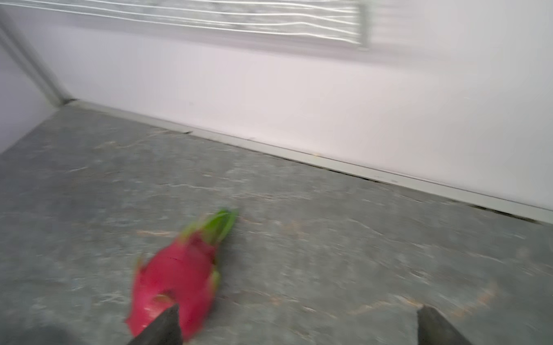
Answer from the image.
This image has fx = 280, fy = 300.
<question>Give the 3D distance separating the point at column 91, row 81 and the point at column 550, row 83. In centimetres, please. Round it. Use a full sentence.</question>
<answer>The vector from the point at column 91, row 81 to the point at column 550, row 83 has a length of 73 cm.</answer>
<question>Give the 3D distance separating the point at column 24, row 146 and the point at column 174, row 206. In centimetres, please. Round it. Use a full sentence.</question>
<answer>The vector from the point at column 24, row 146 to the point at column 174, row 206 has a length of 40 cm.</answer>
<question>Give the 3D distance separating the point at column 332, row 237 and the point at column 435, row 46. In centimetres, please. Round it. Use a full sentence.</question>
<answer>The vector from the point at column 332, row 237 to the point at column 435, row 46 has a length of 25 cm.</answer>
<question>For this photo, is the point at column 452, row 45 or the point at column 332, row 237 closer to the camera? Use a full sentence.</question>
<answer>Of the point at column 452, row 45 and the point at column 332, row 237, the shallower in depth is the point at column 452, row 45.</answer>
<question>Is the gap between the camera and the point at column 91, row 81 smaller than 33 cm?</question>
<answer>No.</answer>
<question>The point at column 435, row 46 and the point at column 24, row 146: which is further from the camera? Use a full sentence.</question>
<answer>Of the pair the point at column 435, row 46 and the point at column 24, row 146, the one farther out is the point at column 24, row 146.</answer>
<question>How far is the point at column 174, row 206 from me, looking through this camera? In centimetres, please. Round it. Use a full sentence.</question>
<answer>The camera is separated from the point at column 174, row 206 by 46 cm.</answer>
